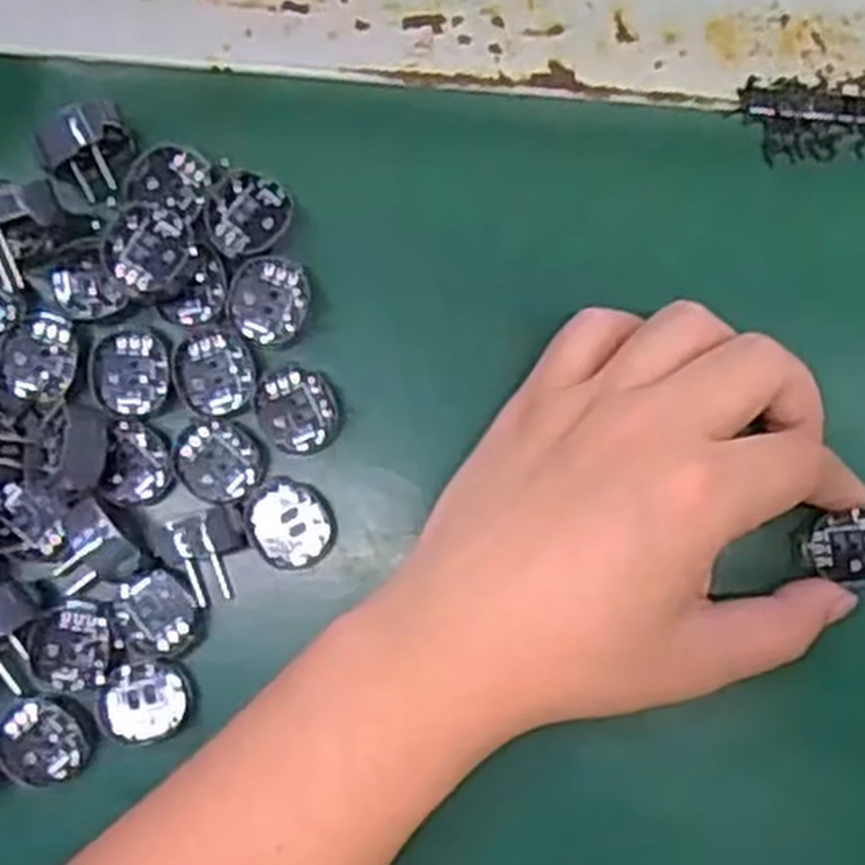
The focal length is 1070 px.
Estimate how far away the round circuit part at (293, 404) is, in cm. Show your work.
Edge pixels: (298, 365), (298, 455)
Physical size ≈ 2.9 cm
Size in the image = 455 - 365 = 90 px
Distance = focal length * physical size / size in the image = 1070 * 2.9 / 90 = 34.5 cm
